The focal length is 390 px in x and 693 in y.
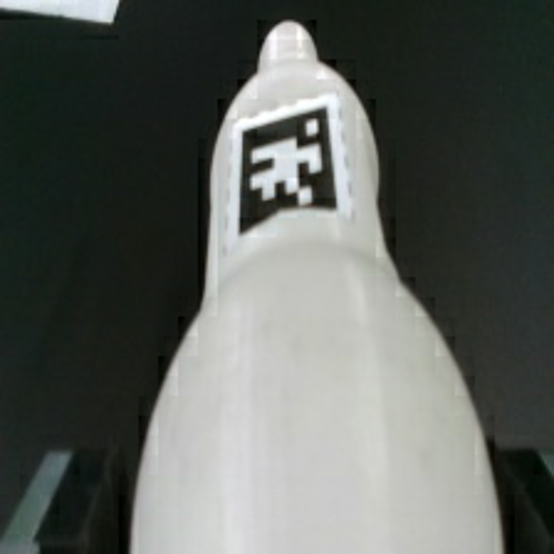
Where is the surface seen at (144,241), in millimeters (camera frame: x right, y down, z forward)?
(-44, -6, 128)

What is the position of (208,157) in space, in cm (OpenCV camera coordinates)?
(-2.6, -2.3, 14.0)

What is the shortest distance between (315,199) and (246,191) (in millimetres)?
15

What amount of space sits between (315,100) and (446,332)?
0.065 metres

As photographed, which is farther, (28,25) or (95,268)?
(28,25)

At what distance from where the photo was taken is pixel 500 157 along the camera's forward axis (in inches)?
5.66

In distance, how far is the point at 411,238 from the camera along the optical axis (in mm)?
131

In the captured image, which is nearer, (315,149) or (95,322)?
(315,149)

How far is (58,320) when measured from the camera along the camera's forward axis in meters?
0.118

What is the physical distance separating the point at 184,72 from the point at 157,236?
0.046 metres

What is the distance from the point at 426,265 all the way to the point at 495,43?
79 millimetres

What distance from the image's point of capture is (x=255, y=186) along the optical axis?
80 mm

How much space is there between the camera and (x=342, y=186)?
0.069 metres

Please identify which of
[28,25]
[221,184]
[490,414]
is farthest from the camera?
[28,25]

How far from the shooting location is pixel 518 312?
122 millimetres

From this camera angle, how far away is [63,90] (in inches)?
5.89

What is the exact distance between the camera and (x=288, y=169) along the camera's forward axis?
3.19 inches

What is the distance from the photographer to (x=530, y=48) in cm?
16.5

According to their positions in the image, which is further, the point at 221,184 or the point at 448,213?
the point at 448,213

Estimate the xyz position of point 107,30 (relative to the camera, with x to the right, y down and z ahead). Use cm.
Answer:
(-7.1, -5.6, 16.1)

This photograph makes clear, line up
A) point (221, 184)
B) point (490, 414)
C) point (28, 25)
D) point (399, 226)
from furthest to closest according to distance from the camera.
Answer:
point (28, 25) → point (399, 226) → point (490, 414) → point (221, 184)

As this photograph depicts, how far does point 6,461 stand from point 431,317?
12.2cm

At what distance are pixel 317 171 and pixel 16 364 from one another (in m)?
0.095
